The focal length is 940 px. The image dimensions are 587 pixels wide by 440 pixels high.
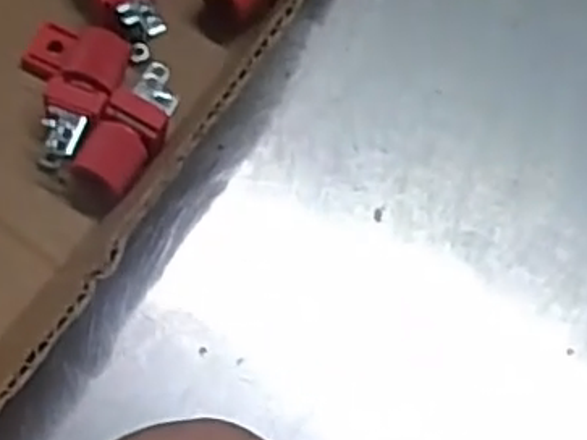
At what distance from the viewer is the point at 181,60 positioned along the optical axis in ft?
0.79

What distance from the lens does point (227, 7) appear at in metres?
0.24

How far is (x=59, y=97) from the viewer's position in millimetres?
217

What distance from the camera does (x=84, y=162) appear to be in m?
0.21

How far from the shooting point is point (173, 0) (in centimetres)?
24.5

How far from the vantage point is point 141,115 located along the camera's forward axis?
219mm

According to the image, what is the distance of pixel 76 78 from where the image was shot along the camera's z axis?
220 mm
